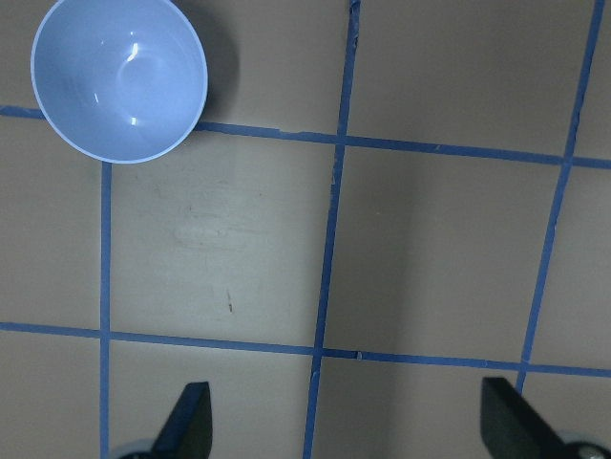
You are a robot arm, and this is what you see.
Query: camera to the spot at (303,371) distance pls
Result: Close to 51.3 centimeters.
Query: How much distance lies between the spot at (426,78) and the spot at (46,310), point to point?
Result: Roughly 48.1 centimeters.
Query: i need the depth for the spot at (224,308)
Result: Maybe 49.6 centimeters.
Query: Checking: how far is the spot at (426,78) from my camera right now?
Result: 45.1 centimeters, roughly.
